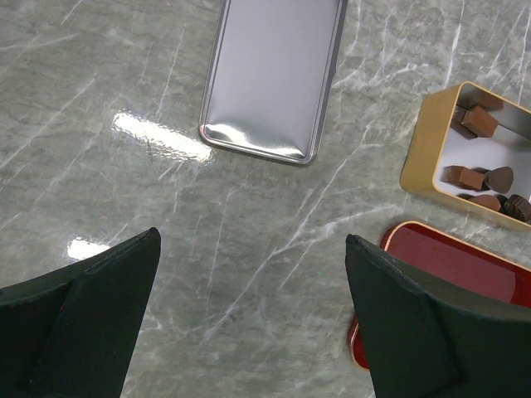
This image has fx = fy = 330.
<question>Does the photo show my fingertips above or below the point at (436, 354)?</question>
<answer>above</answer>
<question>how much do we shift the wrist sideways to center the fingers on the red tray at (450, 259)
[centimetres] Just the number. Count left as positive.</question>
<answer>-22.5</answer>
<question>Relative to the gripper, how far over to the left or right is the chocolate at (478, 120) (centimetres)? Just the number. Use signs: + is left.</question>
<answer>-24.1</answer>
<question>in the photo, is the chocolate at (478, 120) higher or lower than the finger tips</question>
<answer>higher</answer>
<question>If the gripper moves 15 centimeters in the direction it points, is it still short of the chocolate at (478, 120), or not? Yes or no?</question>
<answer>yes</answer>
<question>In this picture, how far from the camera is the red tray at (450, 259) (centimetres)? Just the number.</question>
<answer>38.1</answer>
